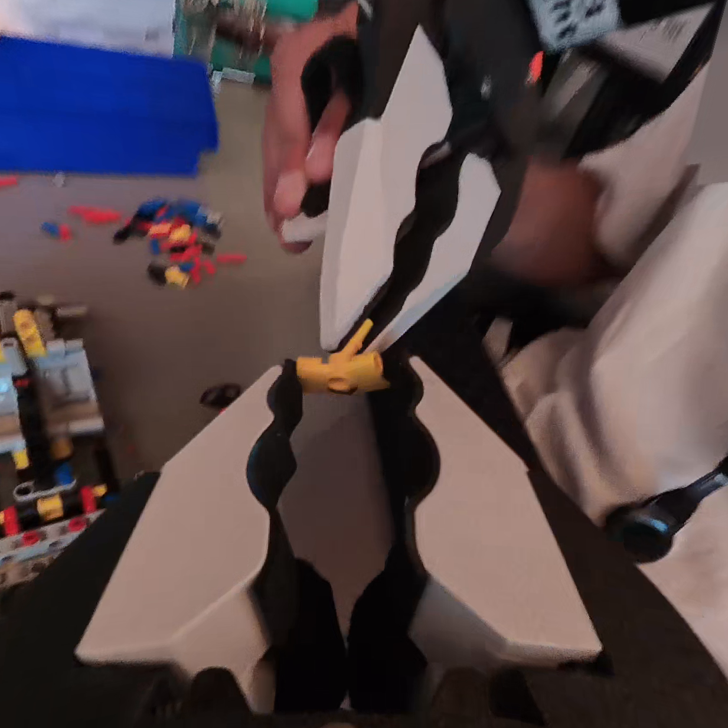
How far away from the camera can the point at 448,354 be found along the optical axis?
1.113ft

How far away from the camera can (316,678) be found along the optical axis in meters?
0.182

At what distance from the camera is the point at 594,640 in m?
0.062

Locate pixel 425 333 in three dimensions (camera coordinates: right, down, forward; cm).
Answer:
(4.4, -1.8, 35.1)

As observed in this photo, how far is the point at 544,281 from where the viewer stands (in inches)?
16.28

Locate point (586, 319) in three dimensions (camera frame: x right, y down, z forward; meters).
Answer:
(0.196, -0.035, 0.438)

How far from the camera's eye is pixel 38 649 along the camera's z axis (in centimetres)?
5.7

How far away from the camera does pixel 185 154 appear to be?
482mm

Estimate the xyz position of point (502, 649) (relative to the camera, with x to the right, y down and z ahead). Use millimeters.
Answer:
(19, 39, 60)

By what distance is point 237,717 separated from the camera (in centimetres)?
4.8

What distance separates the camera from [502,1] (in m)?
0.193

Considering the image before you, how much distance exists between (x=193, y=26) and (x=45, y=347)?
1.118 metres

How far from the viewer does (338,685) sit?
0.183m

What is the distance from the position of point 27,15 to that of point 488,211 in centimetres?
42.0
